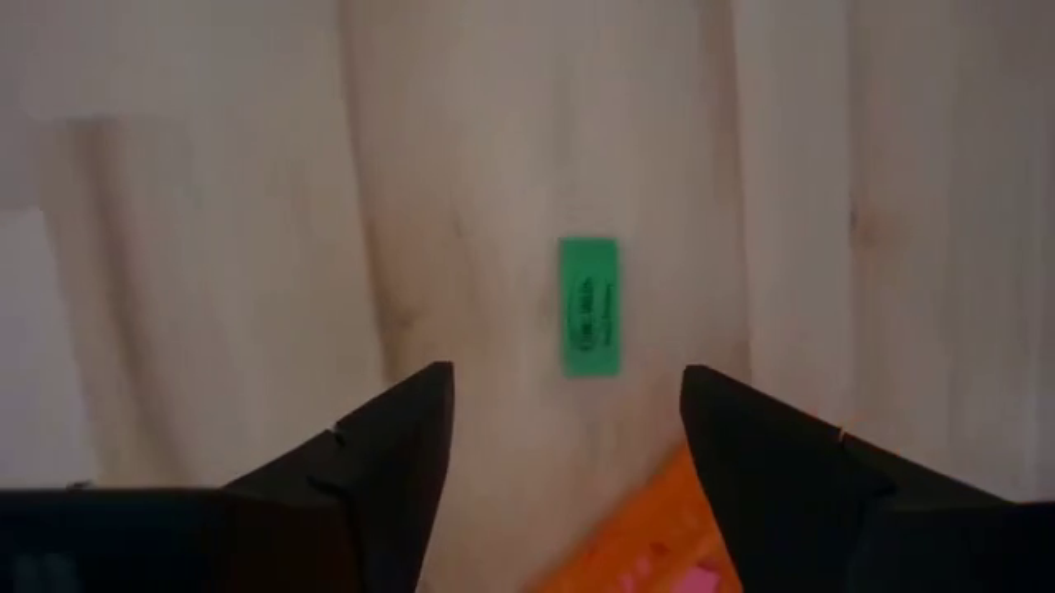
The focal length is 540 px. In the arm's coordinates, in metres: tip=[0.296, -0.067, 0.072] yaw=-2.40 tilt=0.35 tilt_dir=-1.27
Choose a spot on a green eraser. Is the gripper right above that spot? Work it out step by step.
Green eraser: pixel (589, 308)
Where the gripper would land: (524, 345)
Gap right in the picture ≈ 0.023 m
Gap up in the picture ≈ 0.013 m
Picture right, in the arm's axes = (cos(yaw), sin(yaw)) = (cos(-2.40), sin(-2.40)) = (-0.737, -0.675)
Picture up, in the arm's axes = (-sin(yaw), cos(yaw)) = (0.675, -0.737)
Move = gap right × picture right + gap up × picture up = 0.023 × (-0.737, -0.675) + 0.013 × (0.675, -0.737) = (-0.008, -0.025) m
New position = tip + move = (0.296, -0.067) + (-0.008, -0.025) = (0.288, -0.092) m
Length of the move = √((-0.008)² + (-0.025)²) = 0.026 m
Lined up (within 0.02 m)? 0.026 ≥ 0.02, so no
